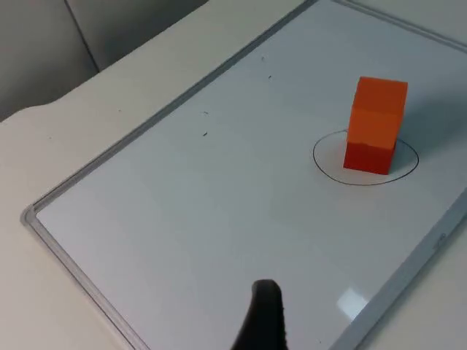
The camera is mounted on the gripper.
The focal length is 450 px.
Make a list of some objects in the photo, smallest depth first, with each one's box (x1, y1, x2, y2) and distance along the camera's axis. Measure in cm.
1. orange block: [344, 77, 408, 174]; 45.5 cm
2. whiteboard: [25, 0, 467, 350]; 51.8 cm

